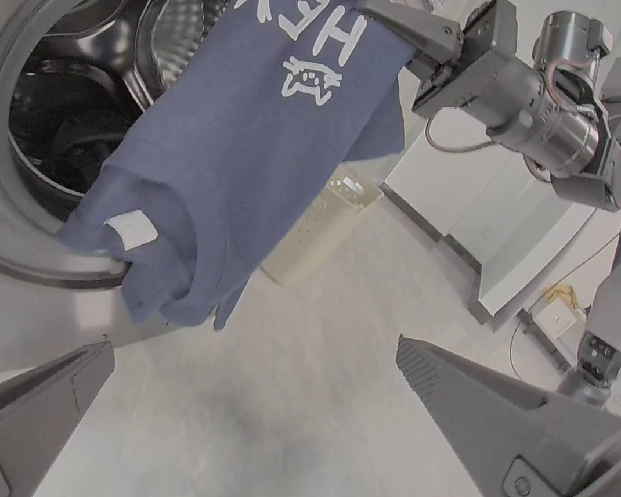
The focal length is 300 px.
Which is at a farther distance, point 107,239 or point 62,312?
point 62,312

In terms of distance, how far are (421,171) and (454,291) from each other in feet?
3.378

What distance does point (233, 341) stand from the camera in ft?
2.275

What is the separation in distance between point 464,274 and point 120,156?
100.89 inches

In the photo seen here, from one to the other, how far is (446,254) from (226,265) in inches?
99.38

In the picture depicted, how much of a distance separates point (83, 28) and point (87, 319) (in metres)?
0.431

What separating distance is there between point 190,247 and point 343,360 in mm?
751

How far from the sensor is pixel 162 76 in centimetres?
43.7

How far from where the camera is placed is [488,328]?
6.036 ft

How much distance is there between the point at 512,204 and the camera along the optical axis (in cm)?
225.6

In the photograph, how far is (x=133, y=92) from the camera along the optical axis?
1.375 ft

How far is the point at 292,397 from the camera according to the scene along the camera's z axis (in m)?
0.684

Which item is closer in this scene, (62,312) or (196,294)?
(196,294)

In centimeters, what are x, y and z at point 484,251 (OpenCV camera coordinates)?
(149.9, 6.4, 248.3)

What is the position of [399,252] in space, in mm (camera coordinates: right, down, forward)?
(525, 33, 1805)

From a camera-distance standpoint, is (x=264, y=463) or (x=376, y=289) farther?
(x=376, y=289)

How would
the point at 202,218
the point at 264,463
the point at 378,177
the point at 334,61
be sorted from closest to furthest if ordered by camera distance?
the point at 334,61, the point at 202,218, the point at 264,463, the point at 378,177

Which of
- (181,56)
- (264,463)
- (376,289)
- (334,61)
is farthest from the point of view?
(376,289)

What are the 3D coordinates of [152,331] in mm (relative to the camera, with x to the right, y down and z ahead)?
(-294, 171, 526)

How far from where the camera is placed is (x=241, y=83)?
0.516ft

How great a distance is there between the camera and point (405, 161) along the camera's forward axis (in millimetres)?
2437

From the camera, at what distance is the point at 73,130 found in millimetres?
315
